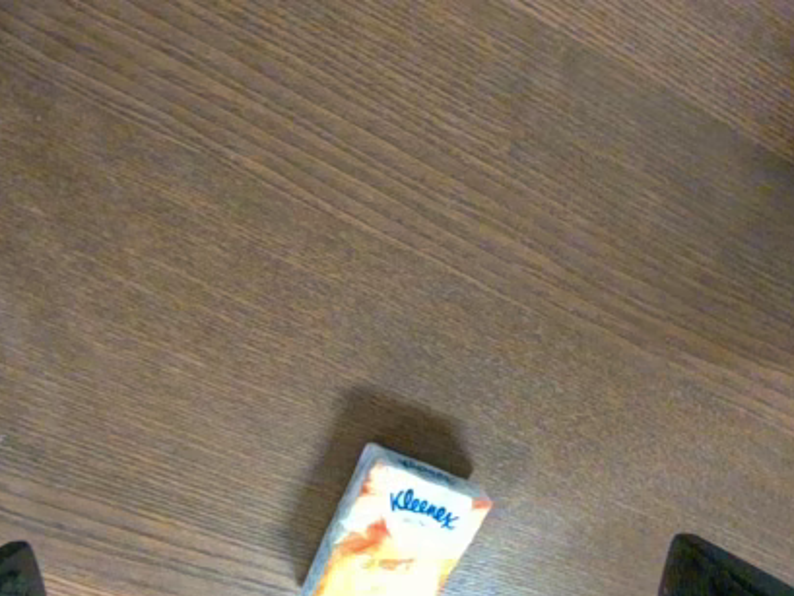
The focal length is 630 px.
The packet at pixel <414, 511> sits 0.15 m from the gripper's fingertips.
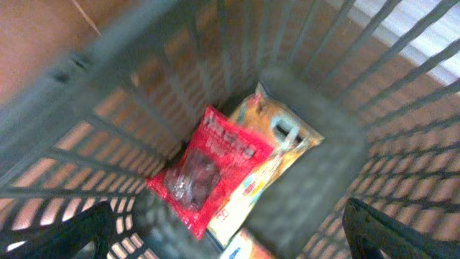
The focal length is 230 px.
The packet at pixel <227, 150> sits 0.23 m from the gripper's fingertips.
